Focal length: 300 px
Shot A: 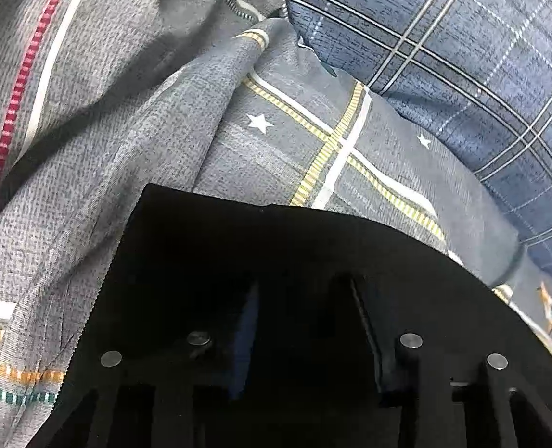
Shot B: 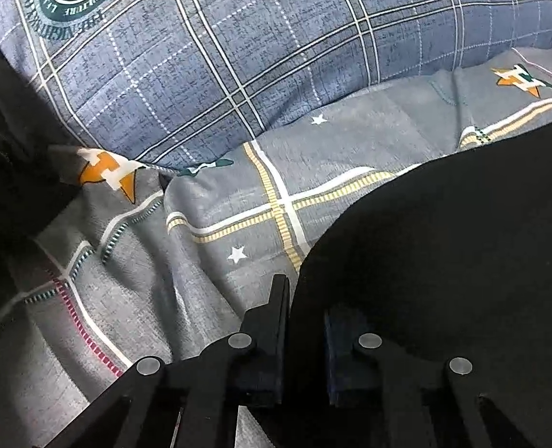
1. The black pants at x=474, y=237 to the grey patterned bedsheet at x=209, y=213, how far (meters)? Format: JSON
{"answer_m": 0.208}
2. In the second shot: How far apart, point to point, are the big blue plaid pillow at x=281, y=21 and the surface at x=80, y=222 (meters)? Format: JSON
{"answer_m": 0.246}
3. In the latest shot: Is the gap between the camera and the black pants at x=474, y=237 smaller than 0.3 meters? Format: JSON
{"answer": true}
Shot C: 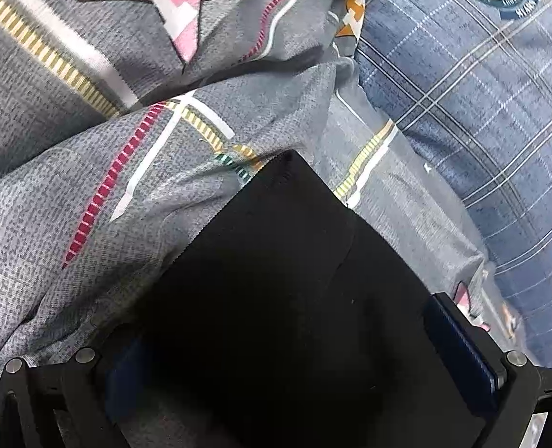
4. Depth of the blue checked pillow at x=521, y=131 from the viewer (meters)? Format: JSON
{"answer_m": 0.277}
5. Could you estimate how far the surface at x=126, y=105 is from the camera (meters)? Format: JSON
{"answer_m": 0.110}
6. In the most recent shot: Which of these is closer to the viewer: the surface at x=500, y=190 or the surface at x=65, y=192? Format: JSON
{"answer": "surface at x=65, y=192"}
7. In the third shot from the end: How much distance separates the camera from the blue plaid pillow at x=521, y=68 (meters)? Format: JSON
{"answer_m": 0.166}
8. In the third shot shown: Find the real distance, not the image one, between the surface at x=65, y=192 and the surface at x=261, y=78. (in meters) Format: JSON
{"answer_m": 0.134}
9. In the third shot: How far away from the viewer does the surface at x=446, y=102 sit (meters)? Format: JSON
{"answer_m": 0.303}
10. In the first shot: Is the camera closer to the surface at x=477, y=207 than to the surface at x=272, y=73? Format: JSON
{"answer": false}
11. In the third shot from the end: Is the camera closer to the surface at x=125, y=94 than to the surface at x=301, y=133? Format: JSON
{"answer": true}
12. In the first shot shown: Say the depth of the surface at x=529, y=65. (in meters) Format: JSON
{"answer_m": 0.160}
